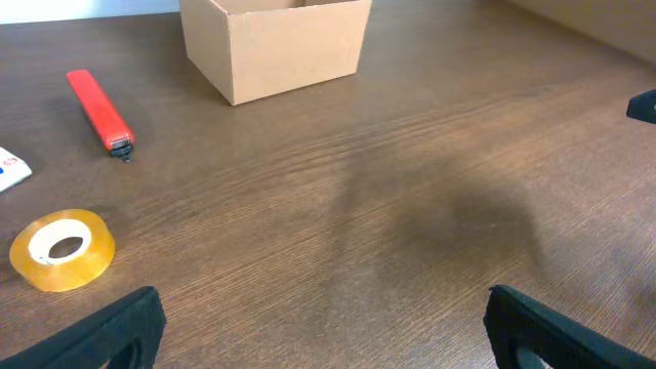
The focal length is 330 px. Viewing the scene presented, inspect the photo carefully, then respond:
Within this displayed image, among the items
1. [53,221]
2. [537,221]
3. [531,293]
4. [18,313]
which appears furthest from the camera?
[537,221]

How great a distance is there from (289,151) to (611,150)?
1.387ft

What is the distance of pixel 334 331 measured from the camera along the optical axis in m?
0.22

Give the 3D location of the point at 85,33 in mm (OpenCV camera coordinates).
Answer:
(-335, -210, 453)

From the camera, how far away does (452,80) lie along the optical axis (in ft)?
1.66

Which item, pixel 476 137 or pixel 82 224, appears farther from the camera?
pixel 476 137

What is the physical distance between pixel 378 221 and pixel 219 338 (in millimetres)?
156

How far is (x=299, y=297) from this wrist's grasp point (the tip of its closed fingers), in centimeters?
15.0

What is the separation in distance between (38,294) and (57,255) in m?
0.03

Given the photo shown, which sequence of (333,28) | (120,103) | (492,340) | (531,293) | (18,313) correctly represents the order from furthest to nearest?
(333,28), (120,103), (531,293), (18,313), (492,340)

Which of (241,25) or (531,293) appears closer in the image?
(531,293)

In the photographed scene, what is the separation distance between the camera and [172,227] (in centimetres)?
26.2

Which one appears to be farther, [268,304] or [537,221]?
[537,221]

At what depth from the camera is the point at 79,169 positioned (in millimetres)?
288

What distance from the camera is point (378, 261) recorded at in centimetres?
26.6

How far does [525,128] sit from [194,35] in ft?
1.44

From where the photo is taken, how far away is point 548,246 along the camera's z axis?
30.4cm

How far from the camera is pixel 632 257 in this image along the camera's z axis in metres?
0.31

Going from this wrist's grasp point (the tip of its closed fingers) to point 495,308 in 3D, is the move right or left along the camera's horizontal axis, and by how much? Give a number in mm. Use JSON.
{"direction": "right", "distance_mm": 47}

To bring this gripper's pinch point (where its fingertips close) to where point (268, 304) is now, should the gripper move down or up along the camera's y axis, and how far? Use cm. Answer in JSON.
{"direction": "down", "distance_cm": 4.9}

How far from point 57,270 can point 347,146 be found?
0.27 meters

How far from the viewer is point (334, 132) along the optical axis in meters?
0.38

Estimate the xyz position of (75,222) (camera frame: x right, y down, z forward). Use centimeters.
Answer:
(-17.7, 2.6, 23.0)

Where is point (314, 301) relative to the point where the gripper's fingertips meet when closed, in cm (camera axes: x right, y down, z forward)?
(-0.9, 4.9, 14.1)

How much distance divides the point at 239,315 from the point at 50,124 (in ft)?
0.91

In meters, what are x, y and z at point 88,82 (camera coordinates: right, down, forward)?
(-0.226, -0.097, 0.311)

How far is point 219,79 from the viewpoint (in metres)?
0.38
